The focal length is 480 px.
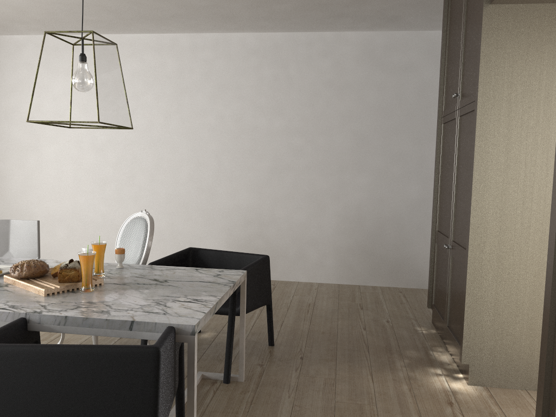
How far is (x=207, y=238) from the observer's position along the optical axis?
479cm

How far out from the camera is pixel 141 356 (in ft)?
4.52

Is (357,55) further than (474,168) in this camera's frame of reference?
Yes

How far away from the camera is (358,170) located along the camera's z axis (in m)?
4.54

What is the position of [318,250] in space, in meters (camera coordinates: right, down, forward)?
(0.39, 0.41, 4.65)

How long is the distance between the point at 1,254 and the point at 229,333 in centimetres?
162

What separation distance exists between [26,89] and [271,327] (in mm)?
3744

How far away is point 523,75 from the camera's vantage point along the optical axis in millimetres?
2362

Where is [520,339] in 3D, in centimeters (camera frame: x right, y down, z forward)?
(124, 67, 247)

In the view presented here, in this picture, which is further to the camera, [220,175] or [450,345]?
[220,175]

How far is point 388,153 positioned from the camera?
14.7 feet

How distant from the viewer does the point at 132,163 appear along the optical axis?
15.8 ft

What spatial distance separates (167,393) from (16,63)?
15.2 ft

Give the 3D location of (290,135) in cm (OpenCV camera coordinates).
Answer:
(12, -70, 460)

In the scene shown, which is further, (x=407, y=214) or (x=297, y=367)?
(x=407, y=214)

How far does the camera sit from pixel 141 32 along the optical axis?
184 inches

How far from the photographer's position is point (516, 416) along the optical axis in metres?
2.22

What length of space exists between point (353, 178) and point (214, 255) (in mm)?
2006

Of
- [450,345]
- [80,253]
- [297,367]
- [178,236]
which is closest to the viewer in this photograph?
[80,253]

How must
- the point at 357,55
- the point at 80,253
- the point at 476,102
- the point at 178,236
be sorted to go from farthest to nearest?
the point at 178,236
the point at 357,55
the point at 476,102
the point at 80,253

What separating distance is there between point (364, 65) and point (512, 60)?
2203mm

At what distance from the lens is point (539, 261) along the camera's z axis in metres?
2.42

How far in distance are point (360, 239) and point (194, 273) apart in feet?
8.30
